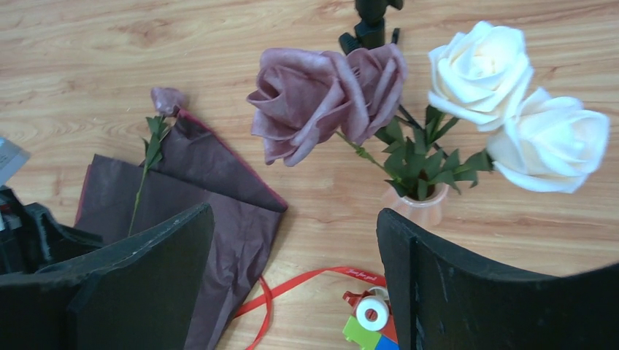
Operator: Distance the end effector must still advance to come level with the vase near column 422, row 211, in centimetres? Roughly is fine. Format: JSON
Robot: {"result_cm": 5}
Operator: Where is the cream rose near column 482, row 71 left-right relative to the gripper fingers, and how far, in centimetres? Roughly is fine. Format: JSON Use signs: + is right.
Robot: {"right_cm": 8}
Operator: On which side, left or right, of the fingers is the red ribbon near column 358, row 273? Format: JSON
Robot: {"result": "right"}
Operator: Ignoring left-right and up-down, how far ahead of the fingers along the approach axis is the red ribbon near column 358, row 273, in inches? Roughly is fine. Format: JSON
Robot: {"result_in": 2}
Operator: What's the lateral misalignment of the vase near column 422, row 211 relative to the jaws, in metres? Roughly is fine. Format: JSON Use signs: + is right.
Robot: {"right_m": 0.09}
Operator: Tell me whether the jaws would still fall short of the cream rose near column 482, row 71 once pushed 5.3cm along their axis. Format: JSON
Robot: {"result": false}
